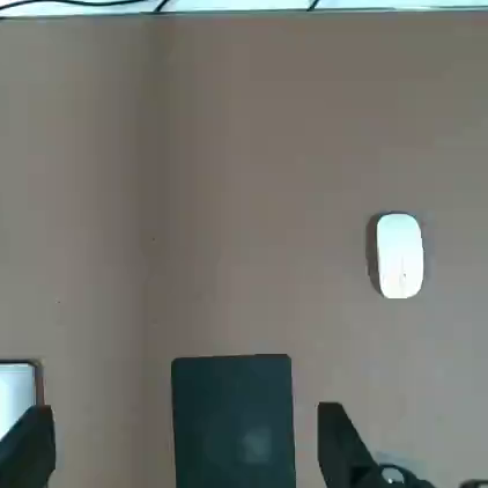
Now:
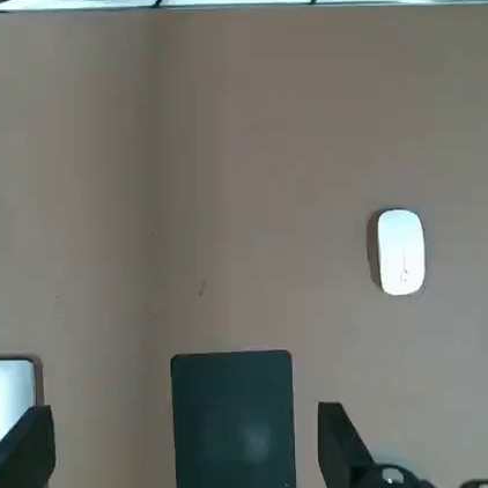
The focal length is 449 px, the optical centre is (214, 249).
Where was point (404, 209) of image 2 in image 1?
[402, 213]
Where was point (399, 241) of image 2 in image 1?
[397, 244]
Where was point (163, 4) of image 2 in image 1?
[164, 10]
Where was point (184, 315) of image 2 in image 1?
[184, 318]
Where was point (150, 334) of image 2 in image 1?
[151, 338]
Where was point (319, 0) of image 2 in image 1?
[318, 6]
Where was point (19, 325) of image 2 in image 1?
[20, 328]
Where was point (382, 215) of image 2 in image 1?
[380, 219]
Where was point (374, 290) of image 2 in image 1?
[372, 294]
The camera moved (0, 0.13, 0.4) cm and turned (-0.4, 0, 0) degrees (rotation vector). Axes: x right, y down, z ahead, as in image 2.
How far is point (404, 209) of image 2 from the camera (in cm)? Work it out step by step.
Match in image 1: (402, 213)
Lens distortion: small
With the camera's turn undone = (402, 213) rotated by (0.4, 0, 0) degrees = (402, 210)
Parallax in x = 402 - 404 = -2 px, too small to triangulate
Depth ≈ 60.0 cm
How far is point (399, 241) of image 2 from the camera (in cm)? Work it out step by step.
Match in image 1: (397, 244)
Lens distortion: small
With the camera's turn undone = (397, 244) rotated by (0.4, 0, 0) degrees = (397, 241)
Parallax in x = 397 - 399 = -2 px, too small to triangulate
Depth ≈ 58.5 cm
